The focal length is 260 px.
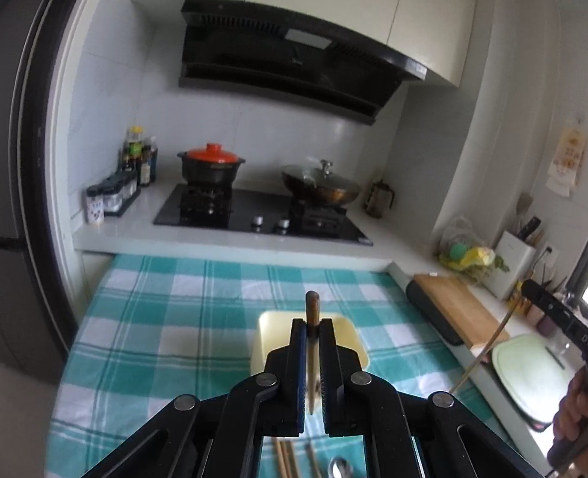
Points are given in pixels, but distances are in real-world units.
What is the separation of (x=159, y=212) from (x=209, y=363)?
1.809ft

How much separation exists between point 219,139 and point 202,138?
0.077 meters

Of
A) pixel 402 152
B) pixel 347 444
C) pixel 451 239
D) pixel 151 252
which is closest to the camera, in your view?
pixel 347 444

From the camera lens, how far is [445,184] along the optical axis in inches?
36.05

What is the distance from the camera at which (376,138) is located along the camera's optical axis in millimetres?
1250

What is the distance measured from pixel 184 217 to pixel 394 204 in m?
0.949

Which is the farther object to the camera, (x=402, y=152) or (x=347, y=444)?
(x=402, y=152)

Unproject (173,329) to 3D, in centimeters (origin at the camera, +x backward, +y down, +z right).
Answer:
(-47.3, 17.8, -24.7)

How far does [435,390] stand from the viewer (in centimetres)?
45.0

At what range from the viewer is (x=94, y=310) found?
442 millimetres

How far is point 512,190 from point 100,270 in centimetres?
146.8

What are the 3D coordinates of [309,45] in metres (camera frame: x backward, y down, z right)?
(-0.803, -0.734, 0.046)

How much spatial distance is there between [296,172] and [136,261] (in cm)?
63.2

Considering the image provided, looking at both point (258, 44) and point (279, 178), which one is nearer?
point (258, 44)

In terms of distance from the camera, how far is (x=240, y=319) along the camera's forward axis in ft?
1.805

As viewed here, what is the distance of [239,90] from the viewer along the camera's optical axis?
94.3cm

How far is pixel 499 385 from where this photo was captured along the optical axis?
38.9 cm

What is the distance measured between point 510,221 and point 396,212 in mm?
556

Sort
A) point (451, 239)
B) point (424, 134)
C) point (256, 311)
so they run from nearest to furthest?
1. point (256, 311)
2. point (451, 239)
3. point (424, 134)

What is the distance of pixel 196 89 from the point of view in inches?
38.07

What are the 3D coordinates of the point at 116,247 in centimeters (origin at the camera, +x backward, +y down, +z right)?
(-62.0, 1.4, -49.8)

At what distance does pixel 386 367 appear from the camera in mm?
499

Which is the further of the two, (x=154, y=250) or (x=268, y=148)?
(x=268, y=148)
